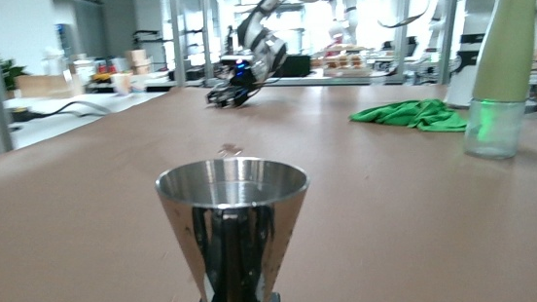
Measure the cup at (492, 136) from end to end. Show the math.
Actual size ≈ 8.2 cm
Edges: (489, 157), (498, 101)
Apparent size = √((498 − 489)² + (157 − 101)²) = 57 px
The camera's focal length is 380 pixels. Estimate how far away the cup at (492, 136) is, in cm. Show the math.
Depth = focal length × actual size / apparent size = 380 × 8.2 / 57 = 54.7 cm
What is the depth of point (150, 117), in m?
0.991
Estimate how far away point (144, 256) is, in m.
0.312
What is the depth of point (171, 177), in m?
0.123
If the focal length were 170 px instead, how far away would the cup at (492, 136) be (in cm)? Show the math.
Depth = focal length × actual size / apparent size = 170 × 8.2 / 57 = 24.5 cm
